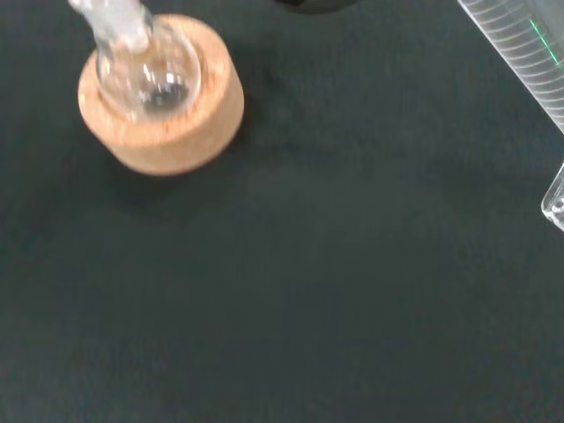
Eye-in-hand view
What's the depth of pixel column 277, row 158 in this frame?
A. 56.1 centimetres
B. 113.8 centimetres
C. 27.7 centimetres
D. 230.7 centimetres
C
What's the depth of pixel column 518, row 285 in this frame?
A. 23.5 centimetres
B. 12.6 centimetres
A
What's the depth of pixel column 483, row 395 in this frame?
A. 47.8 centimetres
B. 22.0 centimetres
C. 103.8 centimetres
B
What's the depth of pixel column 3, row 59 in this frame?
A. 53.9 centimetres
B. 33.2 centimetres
B
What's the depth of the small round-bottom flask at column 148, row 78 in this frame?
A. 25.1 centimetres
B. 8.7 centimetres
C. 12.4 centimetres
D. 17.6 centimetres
A
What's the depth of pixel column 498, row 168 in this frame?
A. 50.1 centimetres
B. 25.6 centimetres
B
